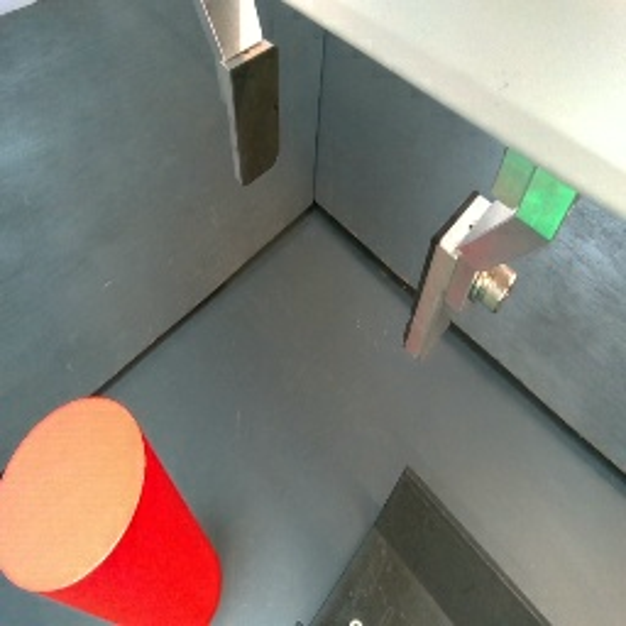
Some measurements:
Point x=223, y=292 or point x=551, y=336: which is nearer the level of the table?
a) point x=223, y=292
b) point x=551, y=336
a
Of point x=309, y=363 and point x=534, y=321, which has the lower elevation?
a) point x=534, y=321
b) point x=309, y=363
b
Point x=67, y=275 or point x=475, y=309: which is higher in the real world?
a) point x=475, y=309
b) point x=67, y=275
b
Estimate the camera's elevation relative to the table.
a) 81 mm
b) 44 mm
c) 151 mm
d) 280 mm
d
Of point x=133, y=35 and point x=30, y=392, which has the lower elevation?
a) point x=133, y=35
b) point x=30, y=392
b
